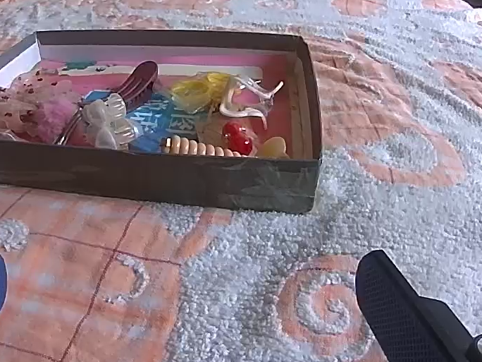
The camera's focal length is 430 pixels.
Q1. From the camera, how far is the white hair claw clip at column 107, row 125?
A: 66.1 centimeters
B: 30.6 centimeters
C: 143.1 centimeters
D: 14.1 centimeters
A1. B: 30.6 centimeters

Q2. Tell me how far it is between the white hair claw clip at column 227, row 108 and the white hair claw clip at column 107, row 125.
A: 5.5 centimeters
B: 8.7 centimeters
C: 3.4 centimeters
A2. B: 8.7 centimeters

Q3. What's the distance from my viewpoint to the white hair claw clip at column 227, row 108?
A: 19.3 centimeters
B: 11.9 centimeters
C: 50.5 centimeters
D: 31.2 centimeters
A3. D: 31.2 centimeters

